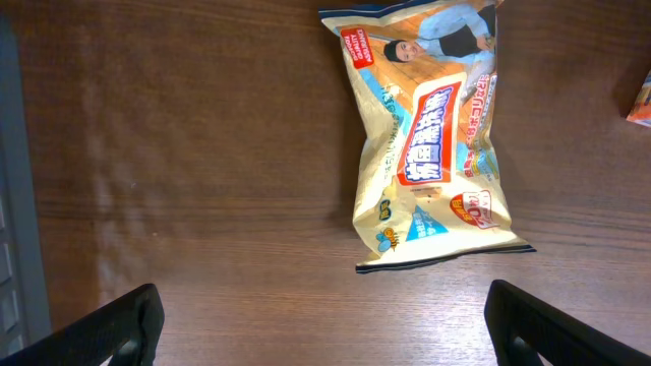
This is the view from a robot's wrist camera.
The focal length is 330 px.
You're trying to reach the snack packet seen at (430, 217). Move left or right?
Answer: Right, as far as I can tell.
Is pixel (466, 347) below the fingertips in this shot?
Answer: Yes.
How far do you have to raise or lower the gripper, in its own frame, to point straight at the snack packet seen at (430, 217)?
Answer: The gripper should go 63 millimetres down.
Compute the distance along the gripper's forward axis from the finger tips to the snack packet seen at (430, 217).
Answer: Approx. 149 millimetres.
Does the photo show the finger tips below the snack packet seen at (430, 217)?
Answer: Yes.
